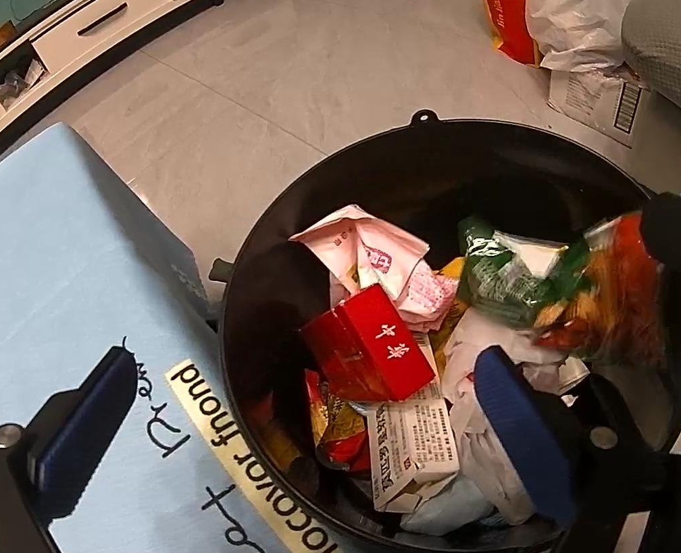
Input: Ranking point (x=230, y=53) and point (x=510, y=493) by distance from the camera, which comes out farther?
Output: Of point (x=230, y=53) and point (x=510, y=493), the one with the larger depth is point (x=230, y=53).
Input: Point (x=510, y=493) is how far from point (x=257, y=394)? A rough figure will do.
Output: Point (x=510, y=493) lies at a distance from point (x=257, y=394) of about 0.13 m.
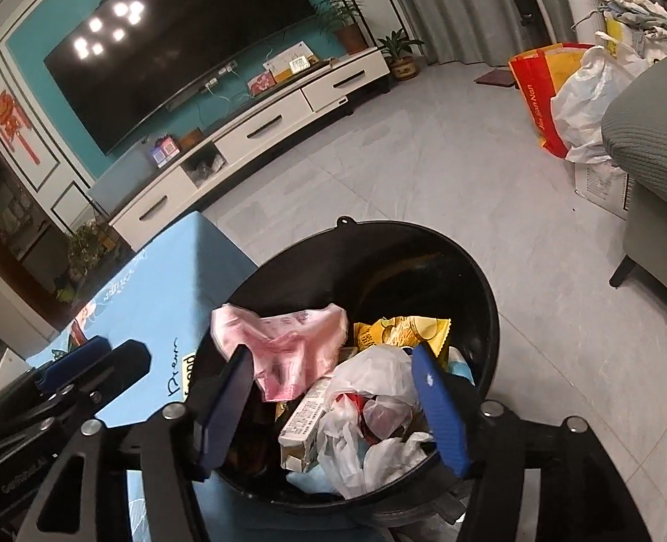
Input: Ranking point (x=205, y=238) and point (x=239, y=63) by distance from the camera, which comes out farther?
Output: Of point (x=205, y=238) and point (x=239, y=63), the one with the larger depth is point (x=239, y=63).
Input: Point (x=286, y=35) is how far from point (x=205, y=238)? A rough figure will do.
Output: Point (x=286, y=35) lies at a distance from point (x=205, y=238) of about 1.91 m.
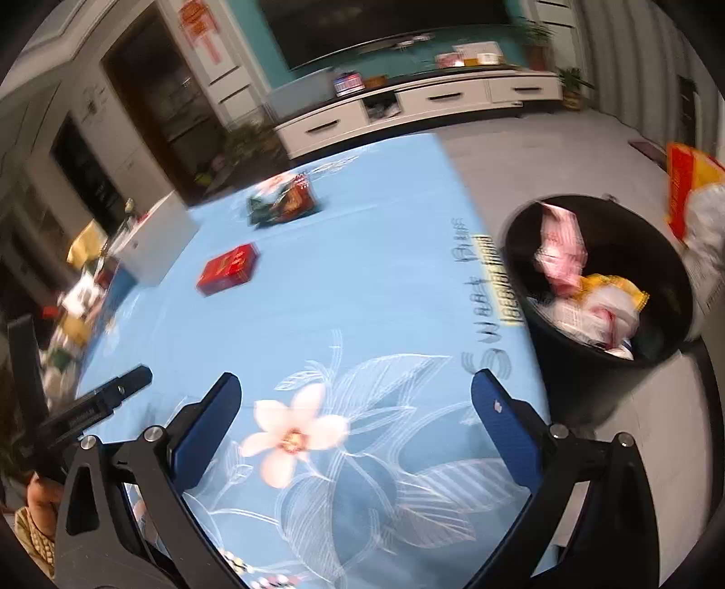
Input: Ranking point (x=254, y=80) and point (x=460, y=390) by distance from the camera, which comes out farther?
Output: Of point (x=254, y=80) and point (x=460, y=390), the one with the larger depth is point (x=254, y=80).
Input: Point (x=281, y=358) is how far from point (x=254, y=80)? A rough figure will do.
Output: Point (x=281, y=358) lies at a distance from point (x=254, y=80) of about 2.22 m.
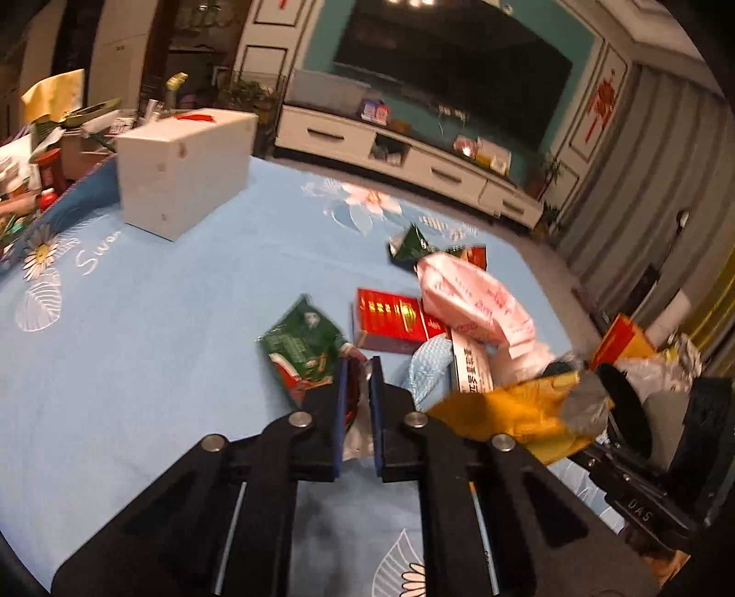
Input: Ranking point (x=195, y=283) and point (x=438, y=450) by distance from the camera, which comes out farther?
Output: Of point (x=195, y=283) and point (x=438, y=450), the one with the larger depth is point (x=195, y=283).
Input: Point (x=438, y=450) is how far from point (x=420, y=328)? A rough figure will do.
Output: Point (x=438, y=450) lies at a distance from point (x=420, y=328) of about 0.19 m.
